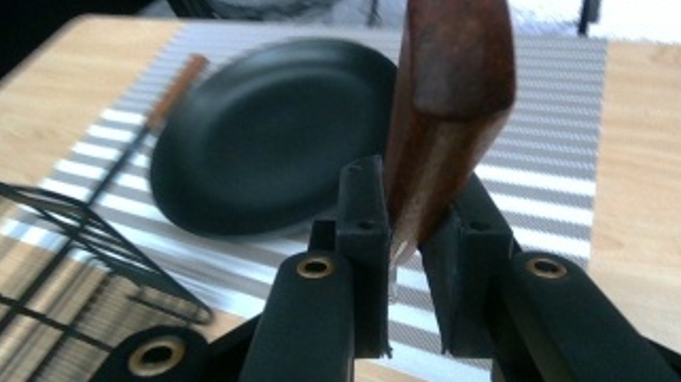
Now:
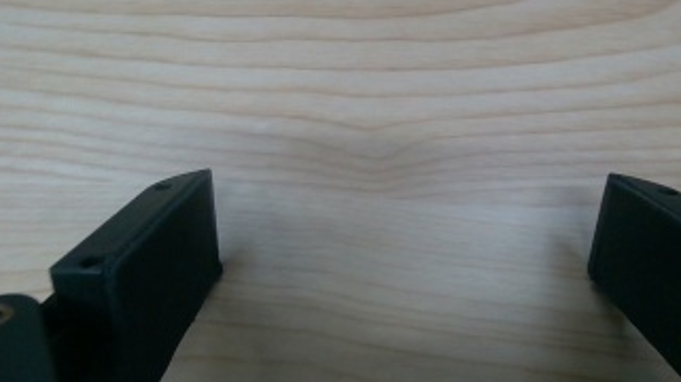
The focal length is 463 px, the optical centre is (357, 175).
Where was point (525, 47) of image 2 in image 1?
out of view
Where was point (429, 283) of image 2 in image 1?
out of view
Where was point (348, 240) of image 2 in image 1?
out of view
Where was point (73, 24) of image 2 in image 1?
out of view
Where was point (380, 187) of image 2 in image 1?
out of view
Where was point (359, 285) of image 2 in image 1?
out of view
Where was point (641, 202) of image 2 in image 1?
on the gripper
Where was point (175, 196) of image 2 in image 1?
on the gripper
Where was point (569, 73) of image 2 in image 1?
out of view
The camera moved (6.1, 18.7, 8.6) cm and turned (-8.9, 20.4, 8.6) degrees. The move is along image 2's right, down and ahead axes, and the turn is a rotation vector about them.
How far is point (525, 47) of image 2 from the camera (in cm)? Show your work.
In image 1: out of view, so can't triangulate
Depth by eye: about 13.6 cm
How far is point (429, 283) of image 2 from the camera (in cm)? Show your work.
In image 1: out of view, so can't triangulate
Depth by eye: about 10.6 cm
